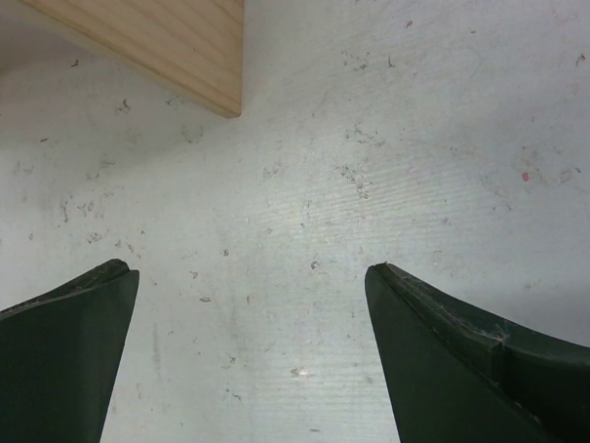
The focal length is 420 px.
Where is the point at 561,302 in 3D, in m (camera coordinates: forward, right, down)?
(0.261, 0.155, 0.047)

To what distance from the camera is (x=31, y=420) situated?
0.256 ft

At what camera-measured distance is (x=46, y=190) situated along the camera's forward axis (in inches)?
17.59

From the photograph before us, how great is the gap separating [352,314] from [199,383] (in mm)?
149

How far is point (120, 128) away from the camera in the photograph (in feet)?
1.34

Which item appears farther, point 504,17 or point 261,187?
point 261,187

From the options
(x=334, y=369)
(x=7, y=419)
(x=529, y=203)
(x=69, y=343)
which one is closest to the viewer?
(x=7, y=419)

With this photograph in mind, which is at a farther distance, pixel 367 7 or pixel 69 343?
pixel 367 7

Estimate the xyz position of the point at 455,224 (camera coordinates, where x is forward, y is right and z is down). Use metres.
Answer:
(0.286, 0.104, 0.002)

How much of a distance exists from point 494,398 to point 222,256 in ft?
0.96

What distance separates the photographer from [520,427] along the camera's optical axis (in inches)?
2.70

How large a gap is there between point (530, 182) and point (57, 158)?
1.453 feet

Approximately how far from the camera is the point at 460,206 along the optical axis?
0.28 meters

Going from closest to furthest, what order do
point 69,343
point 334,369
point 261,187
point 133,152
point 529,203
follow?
point 69,343, point 529,203, point 334,369, point 261,187, point 133,152

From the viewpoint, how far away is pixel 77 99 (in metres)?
0.44

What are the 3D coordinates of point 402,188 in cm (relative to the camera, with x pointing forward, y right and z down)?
(30.0, 7.3, -2.3)

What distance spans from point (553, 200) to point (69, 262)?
0.43 meters

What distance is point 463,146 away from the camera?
28.7 centimetres

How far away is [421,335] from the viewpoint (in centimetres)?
10.6

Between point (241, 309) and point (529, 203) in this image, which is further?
point (241, 309)

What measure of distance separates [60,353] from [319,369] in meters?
0.25

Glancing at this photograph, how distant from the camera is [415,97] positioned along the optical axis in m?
0.30

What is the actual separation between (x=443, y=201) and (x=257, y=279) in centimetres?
14.9
